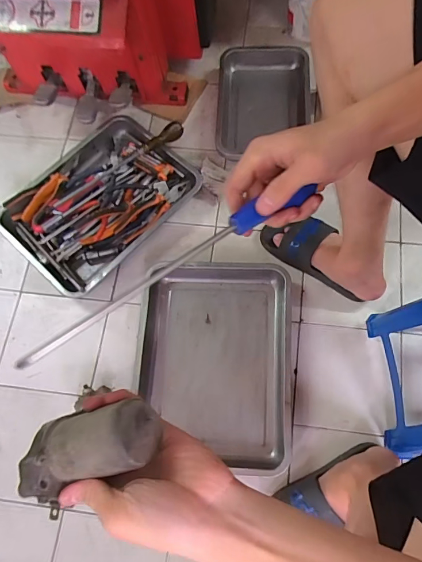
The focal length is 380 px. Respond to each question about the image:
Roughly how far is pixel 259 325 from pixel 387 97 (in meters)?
0.51

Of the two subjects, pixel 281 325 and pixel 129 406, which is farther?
pixel 281 325

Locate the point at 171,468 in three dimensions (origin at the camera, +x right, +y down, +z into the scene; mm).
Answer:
(-29, 139, 270)

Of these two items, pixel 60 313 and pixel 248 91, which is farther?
pixel 248 91

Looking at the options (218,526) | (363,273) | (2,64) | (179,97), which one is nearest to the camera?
(218,526)

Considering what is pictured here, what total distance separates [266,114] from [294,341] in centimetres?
59.4

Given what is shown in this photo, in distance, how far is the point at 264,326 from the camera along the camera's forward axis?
30.01 inches

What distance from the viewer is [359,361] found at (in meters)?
0.72

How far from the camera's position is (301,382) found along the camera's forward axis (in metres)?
0.71

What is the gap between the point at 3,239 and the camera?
2.851ft

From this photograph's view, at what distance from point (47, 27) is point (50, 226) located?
36.0 cm

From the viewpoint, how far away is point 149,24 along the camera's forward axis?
863 mm

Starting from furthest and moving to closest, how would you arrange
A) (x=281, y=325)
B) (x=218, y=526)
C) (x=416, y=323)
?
1. (x=281, y=325)
2. (x=416, y=323)
3. (x=218, y=526)

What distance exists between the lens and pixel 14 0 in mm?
742

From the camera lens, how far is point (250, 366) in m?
0.74

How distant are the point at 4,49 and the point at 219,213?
0.58m

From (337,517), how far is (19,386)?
0.64 meters

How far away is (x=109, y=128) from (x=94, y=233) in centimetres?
26.3

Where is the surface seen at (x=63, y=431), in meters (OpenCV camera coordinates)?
(-0.110, 0.113, 0.281)

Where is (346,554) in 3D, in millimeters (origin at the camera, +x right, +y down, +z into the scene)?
(89, 180, 230)

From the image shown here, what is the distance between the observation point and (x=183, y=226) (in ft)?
2.81

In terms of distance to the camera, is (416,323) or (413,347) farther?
(413,347)

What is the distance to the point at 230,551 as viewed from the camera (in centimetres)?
23.1
